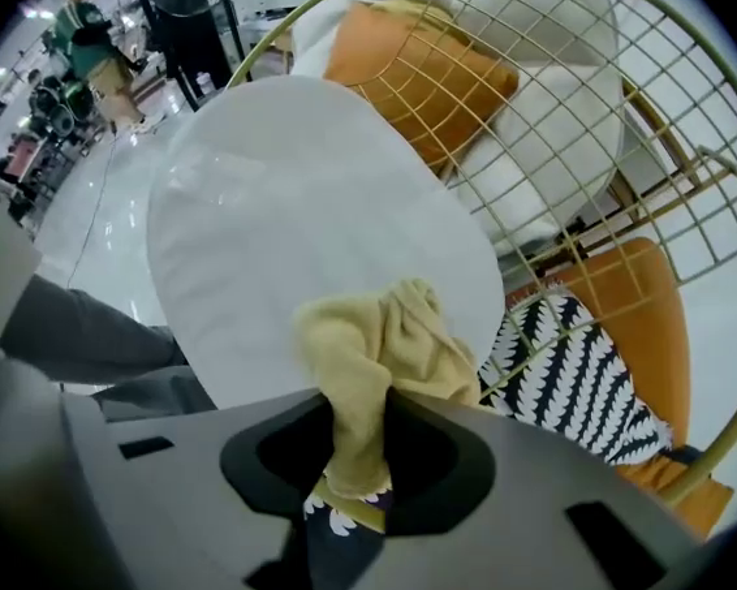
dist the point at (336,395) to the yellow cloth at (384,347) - 1.3 inches
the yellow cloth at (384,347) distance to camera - 3.9 inches
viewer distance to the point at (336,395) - 3.3 inches
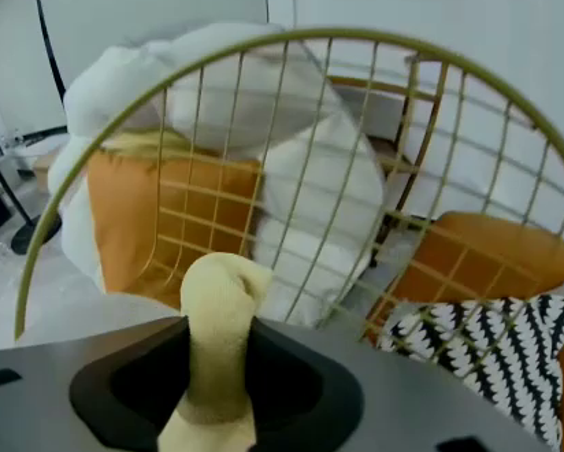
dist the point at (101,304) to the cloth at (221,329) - 7.9 inches
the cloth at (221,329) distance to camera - 3.4 inches
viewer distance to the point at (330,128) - 11.8 inches
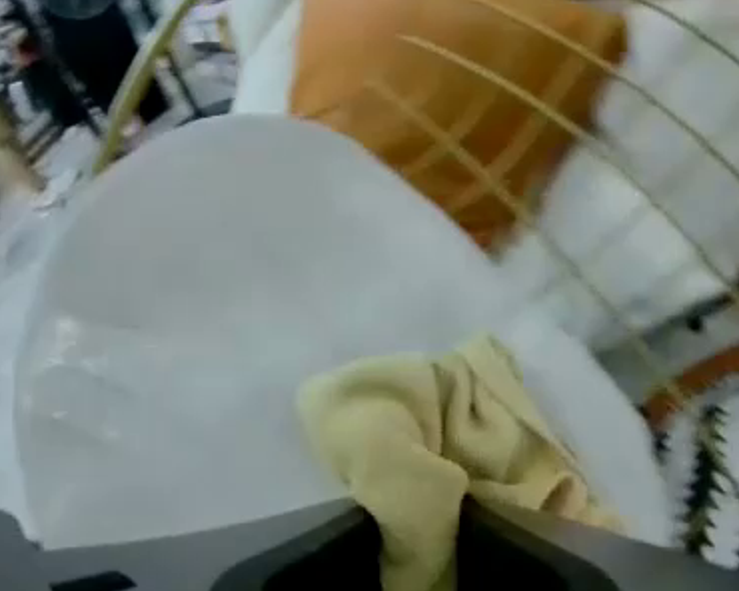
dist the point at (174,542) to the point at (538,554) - 3.8 inches
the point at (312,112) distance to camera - 15.7 inches
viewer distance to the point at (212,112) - 50.8 inches
